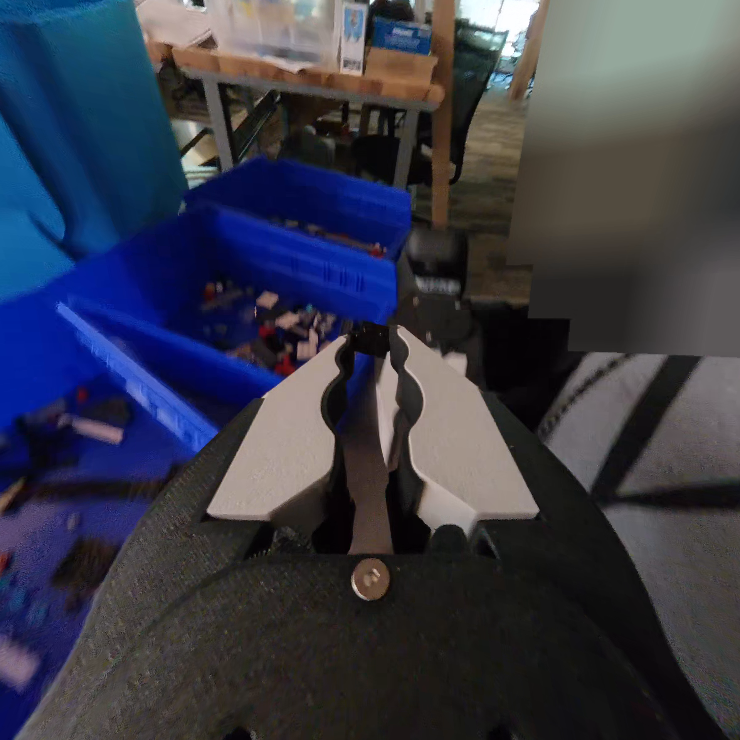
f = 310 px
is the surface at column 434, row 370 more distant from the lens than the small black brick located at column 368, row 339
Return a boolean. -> false
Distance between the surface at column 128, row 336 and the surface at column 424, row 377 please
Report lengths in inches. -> Approximately 12.2 in.
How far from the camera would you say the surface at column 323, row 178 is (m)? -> It's about 0.545 m away.
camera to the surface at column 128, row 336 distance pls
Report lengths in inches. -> 11.5 in from the camera.
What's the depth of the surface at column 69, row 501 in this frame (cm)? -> It's 26.4 cm away.
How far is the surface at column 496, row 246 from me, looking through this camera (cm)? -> Its depth is about 233.9 cm.
